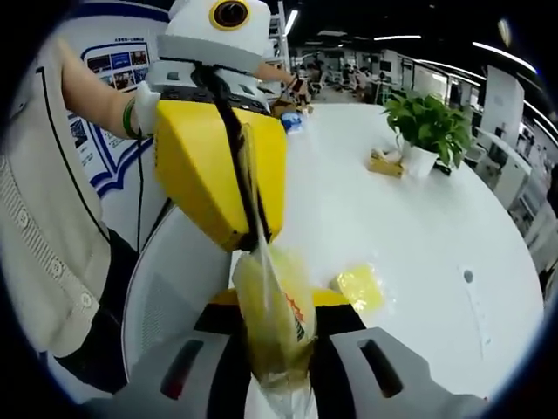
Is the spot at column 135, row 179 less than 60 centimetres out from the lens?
no
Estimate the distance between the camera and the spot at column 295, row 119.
roughly 100.1 centimetres
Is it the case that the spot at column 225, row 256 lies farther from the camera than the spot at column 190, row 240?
yes
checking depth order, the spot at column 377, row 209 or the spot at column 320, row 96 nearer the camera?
the spot at column 377, row 209
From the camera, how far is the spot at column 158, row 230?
roughly 29.4 centimetres
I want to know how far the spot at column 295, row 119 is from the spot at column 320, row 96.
roughly 433.6 centimetres
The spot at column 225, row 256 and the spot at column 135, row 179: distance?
roughly 143.5 centimetres
